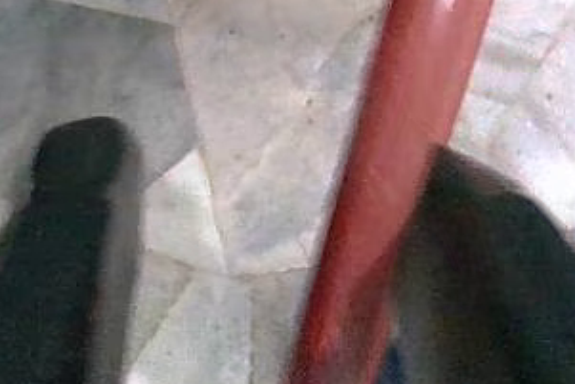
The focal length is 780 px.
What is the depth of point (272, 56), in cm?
98.3
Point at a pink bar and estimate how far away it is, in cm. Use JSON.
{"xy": [428, 44], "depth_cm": 8.3}
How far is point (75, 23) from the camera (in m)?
1.105
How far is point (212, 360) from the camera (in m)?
0.869
